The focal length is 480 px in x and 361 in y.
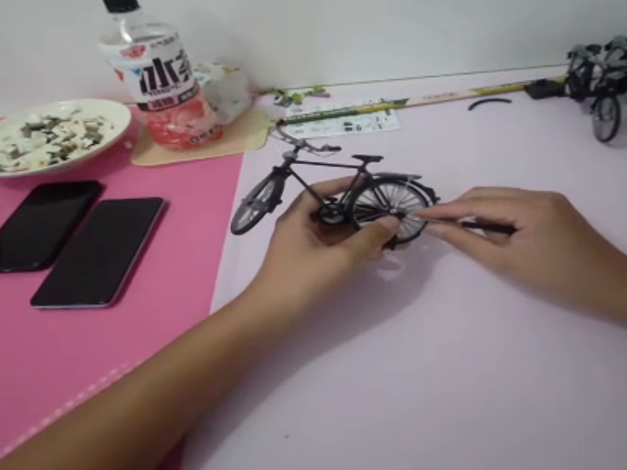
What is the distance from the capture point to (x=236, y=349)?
1.024 ft

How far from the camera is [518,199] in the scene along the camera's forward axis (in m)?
0.319

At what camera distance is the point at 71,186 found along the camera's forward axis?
54.6 centimetres

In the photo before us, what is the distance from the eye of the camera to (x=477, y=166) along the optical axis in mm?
486

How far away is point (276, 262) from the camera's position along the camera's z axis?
1.092 feet

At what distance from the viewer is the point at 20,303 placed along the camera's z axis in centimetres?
44.8

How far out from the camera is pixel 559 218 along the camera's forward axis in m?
0.303

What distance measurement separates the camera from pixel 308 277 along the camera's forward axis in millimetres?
320

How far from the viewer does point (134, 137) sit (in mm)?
637
